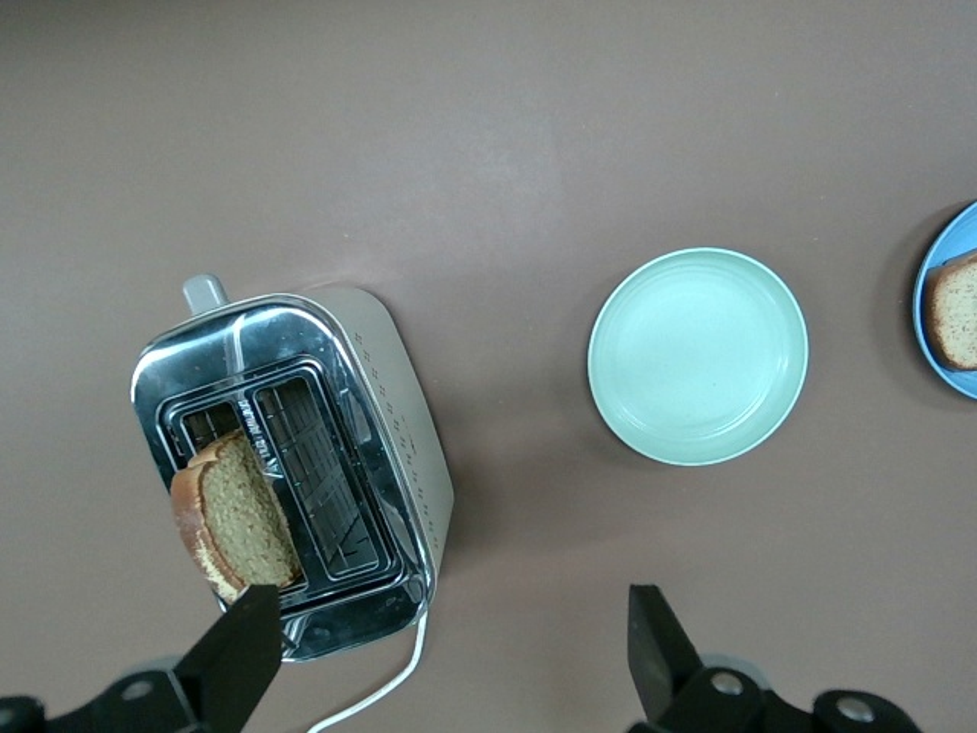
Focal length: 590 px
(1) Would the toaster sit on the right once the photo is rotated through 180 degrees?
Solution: Yes.
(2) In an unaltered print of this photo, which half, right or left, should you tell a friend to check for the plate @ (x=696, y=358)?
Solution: Right.
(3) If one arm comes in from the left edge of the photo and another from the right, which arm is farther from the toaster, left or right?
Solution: Right.
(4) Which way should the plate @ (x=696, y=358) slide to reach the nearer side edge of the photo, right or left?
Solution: Right.
